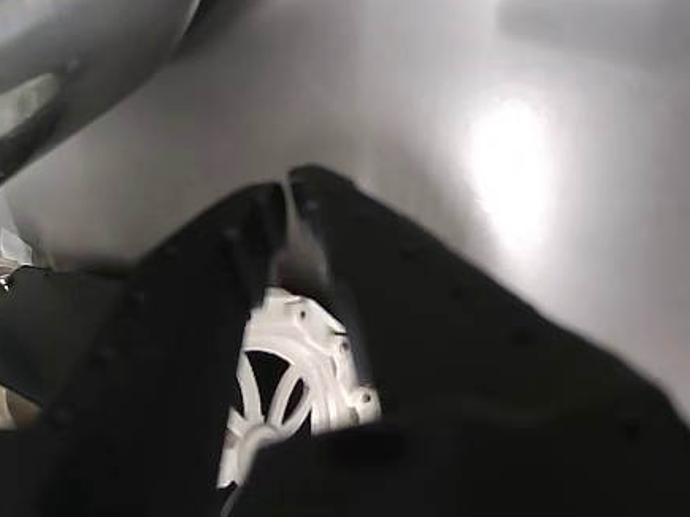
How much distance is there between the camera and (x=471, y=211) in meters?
0.19

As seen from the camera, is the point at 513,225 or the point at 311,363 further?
the point at 311,363

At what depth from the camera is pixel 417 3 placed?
16.2cm

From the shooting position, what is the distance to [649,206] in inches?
6.21

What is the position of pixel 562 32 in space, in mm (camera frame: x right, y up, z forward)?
(51, 53, 146)

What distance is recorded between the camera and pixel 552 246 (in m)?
0.18

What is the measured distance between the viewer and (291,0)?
183 millimetres

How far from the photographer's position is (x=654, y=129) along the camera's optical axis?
146 mm

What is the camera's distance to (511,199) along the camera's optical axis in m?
0.18

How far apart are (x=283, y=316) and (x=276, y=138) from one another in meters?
0.06

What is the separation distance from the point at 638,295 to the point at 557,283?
2.5cm

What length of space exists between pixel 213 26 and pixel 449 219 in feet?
0.31

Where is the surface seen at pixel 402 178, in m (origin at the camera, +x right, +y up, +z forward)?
(0.017, 0.023, 0.199)

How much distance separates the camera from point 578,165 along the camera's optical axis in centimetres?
16.4

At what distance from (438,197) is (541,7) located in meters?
0.07

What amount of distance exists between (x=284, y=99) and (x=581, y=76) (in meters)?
0.09

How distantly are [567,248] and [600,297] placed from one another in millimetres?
18

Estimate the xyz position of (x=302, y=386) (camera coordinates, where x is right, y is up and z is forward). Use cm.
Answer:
(-1.6, -4.7, 25.2)

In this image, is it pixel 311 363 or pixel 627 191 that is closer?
pixel 627 191

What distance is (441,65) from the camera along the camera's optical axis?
170mm
